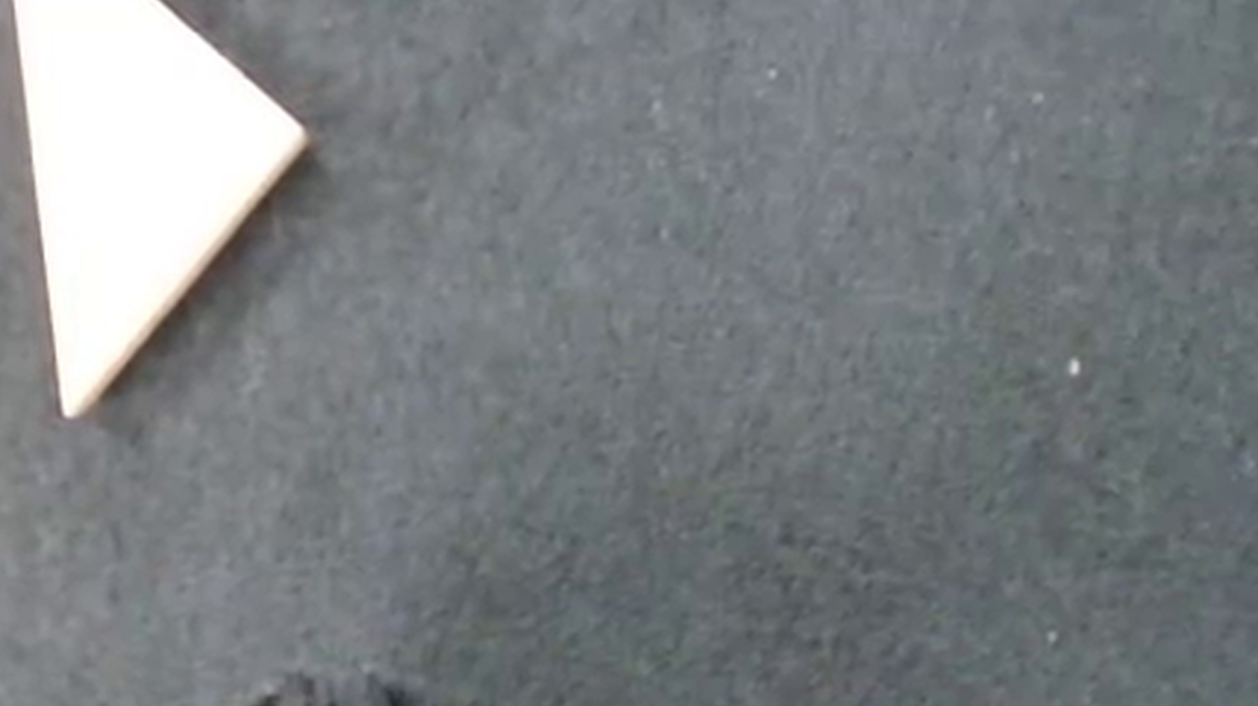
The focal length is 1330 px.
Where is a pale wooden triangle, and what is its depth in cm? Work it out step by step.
Location: (136, 139)
Edges: (31, 142), (282, 112)
Size in the image = √((282 - 31)² + (142 - 112)²) = 253 px
Real size ≈ 2.3 cm
Distance from the camera = focal length × real size / size in the image = 1330 × 2.3 / 253 = 12.1 cm
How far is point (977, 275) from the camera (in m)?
0.133
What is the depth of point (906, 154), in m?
0.131
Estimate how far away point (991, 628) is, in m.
0.139
